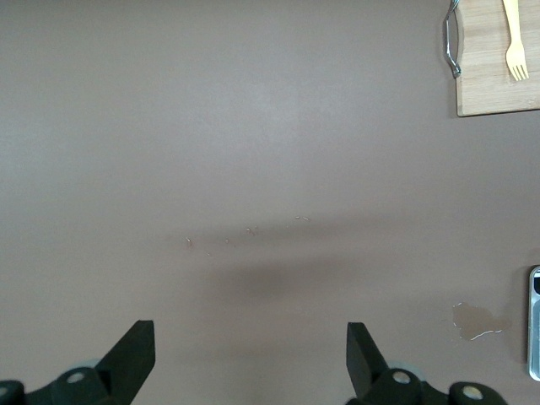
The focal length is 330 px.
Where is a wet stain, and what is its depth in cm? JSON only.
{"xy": [475, 321], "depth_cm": 56.1}
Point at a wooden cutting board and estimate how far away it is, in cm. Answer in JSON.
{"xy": [488, 90], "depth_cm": 50.4}
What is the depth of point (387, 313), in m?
0.56
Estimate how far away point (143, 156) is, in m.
0.54
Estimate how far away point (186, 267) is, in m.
0.56
